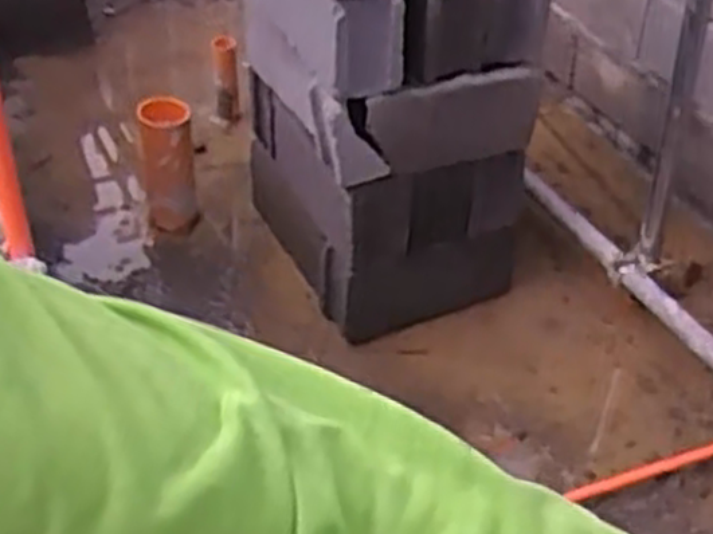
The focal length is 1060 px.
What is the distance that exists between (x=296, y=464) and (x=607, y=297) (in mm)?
1899

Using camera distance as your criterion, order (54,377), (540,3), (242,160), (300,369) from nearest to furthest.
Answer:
(54,377), (300,369), (540,3), (242,160)

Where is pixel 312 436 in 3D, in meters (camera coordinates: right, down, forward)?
(-0.012, 0.049, 0.308)

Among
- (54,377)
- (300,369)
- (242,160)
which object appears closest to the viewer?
(54,377)

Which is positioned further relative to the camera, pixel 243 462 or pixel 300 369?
pixel 300 369

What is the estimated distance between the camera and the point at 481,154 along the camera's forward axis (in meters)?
1.89

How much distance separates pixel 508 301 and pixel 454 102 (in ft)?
1.52

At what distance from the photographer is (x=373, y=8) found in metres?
1.65

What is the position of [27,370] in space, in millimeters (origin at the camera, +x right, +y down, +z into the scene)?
(-80, 25, 271)

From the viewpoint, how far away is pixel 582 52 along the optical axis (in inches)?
99.43

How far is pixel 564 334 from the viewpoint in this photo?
201.2 cm

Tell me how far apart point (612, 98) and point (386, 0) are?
1039 mm

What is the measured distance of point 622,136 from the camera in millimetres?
2523

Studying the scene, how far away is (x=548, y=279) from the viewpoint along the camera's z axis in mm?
2153

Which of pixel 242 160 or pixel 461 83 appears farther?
pixel 242 160

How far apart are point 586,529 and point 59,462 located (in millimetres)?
149

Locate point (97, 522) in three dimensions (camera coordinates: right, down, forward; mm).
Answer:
(-62, 62, 269)

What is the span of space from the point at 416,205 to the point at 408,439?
160.5cm

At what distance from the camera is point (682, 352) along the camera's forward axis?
6.613 ft

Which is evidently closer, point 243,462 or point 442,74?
point 243,462

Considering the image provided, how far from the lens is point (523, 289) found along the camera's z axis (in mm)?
2126

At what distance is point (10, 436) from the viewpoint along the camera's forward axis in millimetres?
264

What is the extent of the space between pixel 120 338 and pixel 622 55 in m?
2.29
